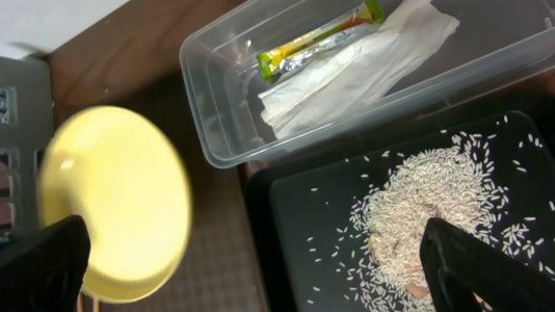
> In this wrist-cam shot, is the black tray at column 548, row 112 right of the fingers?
Yes.
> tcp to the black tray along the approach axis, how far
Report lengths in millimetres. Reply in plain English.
That'd be 181 millimetres.
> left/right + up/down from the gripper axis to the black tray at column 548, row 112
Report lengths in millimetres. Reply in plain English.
The gripper should go 241 millimetres right and 34 millimetres down.
